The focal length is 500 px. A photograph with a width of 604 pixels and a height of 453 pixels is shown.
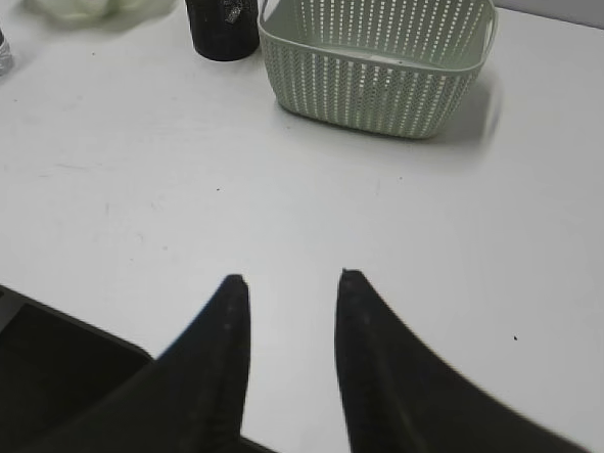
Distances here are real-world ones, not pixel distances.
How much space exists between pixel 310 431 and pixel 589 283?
23.7 centimetres

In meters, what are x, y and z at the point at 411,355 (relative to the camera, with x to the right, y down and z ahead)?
(0.018, 0.021, 0.084)

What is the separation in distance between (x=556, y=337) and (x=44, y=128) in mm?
478

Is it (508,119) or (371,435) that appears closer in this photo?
(371,435)

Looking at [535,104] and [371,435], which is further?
[535,104]

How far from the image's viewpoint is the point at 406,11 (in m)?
0.52

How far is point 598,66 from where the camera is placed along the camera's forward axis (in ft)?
1.79

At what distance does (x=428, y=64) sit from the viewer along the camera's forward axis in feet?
1.78

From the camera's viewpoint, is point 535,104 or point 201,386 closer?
point 201,386

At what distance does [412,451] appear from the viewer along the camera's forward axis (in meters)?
0.06

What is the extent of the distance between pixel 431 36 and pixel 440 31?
0.01m

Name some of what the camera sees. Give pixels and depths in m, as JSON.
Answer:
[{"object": "basket", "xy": [375, 83], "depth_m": 0.423}]

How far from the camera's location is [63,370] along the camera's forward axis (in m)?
1.03

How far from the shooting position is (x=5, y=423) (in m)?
0.97

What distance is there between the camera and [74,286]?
383 mm

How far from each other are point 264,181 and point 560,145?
281 millimetres

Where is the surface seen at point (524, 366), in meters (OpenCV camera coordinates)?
(0.151, 0.095, 0.348)

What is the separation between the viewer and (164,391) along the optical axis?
0.07 meters
